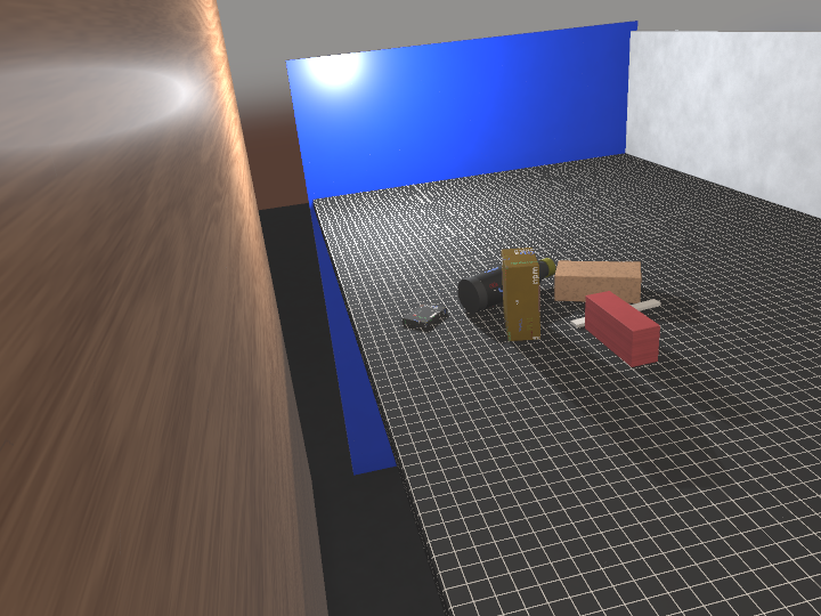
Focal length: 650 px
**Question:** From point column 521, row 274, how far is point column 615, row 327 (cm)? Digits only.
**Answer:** 13.5

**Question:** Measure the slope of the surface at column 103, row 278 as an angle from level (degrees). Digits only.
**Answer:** 90

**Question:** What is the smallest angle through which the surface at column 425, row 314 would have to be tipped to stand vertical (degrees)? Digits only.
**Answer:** 89

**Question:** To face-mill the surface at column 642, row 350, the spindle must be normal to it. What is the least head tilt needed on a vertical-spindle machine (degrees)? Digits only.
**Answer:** 90

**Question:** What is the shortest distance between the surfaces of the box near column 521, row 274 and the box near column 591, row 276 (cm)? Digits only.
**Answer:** 6.5

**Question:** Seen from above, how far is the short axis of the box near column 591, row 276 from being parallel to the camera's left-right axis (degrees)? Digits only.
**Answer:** 71

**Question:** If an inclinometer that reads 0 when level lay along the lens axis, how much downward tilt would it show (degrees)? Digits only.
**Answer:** 24

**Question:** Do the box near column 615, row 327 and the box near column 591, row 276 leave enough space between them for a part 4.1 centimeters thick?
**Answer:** yes

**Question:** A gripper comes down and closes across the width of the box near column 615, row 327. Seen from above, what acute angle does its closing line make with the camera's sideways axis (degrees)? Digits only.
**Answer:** 12

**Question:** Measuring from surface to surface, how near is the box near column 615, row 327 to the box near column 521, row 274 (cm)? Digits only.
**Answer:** 6.4

